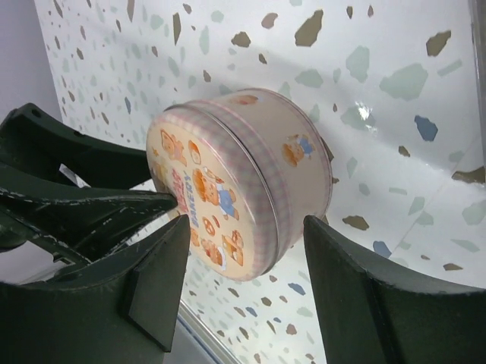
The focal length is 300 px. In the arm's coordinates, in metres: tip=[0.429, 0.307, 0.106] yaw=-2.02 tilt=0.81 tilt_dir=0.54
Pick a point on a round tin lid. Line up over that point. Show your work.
Round tin lid: at (200, 162)
Going straight down, the gripper lands at: (286, 197)
Offset right in the image ≈ -0.049 m
Offset up in the image ≈ 0.015 m
Image right, in the arm's axes = (cos(yaw), sin(yaw)) = (cos(-2.02), sin(-2.02)) = (-0.434, -0.901)
Image up, in the arm's axes = (-sin(yaw), cos(yaw)) = (0.901, -0.434)
Move = offset right × image right + offset up × image up = -0.049 × (-0.434, -0.901) + 0.015 × (0.901, -0.434) = (0.035, 0.038) m
Goal = tip + move = (0.429, 0.307) + (0.035, 0.038) = (0.464, 0.345) m
Distance to move = √(0.035² + 0.038²) = 0.052 m
Already lined up (within 0.02 m)? 0.052 ≥ 0.02, so no
